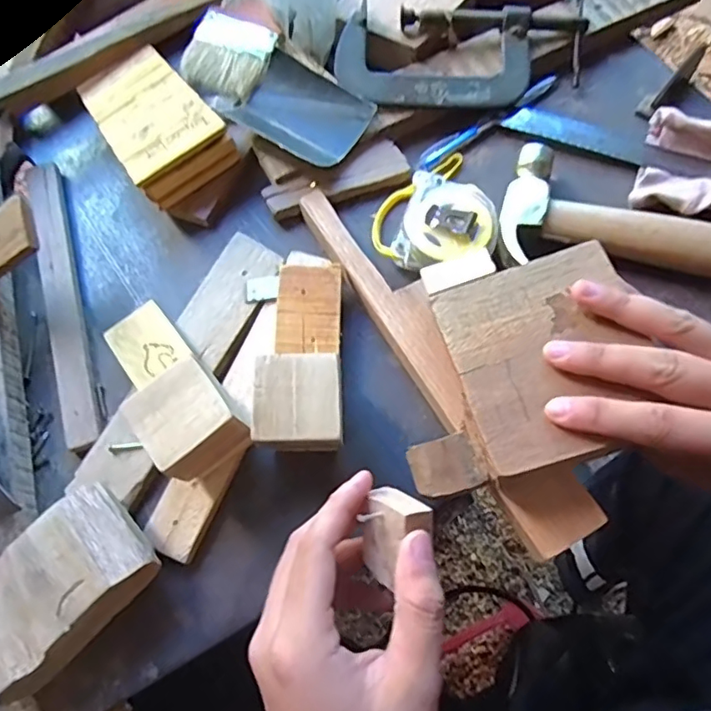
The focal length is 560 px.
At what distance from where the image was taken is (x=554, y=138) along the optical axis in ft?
1.369

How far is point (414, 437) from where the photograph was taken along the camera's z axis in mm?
346

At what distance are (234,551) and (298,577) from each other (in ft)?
0.331

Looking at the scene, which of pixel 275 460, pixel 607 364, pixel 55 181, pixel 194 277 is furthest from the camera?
pixel 55 181

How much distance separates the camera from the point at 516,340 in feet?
0.986

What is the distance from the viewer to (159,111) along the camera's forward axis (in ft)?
1.373

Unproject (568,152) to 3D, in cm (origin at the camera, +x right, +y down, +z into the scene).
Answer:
(16.1, -15.3, 41.8)

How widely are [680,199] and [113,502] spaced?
0.409m

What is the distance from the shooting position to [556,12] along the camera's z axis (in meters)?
0.447

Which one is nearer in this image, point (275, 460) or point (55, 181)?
point (275, 460)

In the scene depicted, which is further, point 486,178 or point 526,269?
point 486,178

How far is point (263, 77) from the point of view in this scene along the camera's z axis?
0.441 metres

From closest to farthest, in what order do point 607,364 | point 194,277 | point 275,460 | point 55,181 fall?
1. point 607,364
2. point 275,460
3. point 194,277
4. point 55,181

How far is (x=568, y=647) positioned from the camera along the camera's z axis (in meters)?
0.438

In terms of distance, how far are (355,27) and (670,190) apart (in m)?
0.263

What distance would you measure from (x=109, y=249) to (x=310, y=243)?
0.506 ft

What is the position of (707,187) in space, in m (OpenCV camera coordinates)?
(0.236, -0.113, 0.374)

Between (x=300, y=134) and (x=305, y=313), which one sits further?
(x=300, y=134)

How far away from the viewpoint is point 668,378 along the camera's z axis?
0.859 feet

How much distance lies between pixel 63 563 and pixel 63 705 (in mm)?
86

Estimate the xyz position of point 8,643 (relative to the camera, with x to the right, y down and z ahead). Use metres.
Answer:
(-0.179, 0.149, 0.287)

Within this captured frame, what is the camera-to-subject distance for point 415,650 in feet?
0.756

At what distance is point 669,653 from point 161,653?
15.19 inches
